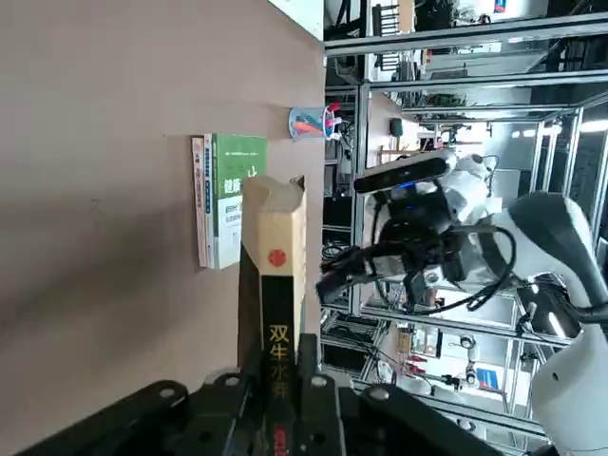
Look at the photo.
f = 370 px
The z-distance from the camera to the point at (156, 249) is 56.9 centimetres.
For the point at (439, 35) versus the point at (133, 22), the deeper object is the point at (439, 35).
The range from the camera to the point at (123, 197) is 50.3 centimetres.
The range from the camera to the point at (117, 46) is 47.3 centimetres.
Measured from the camera, the point at (40, 282) is 40.8 centimetres away.
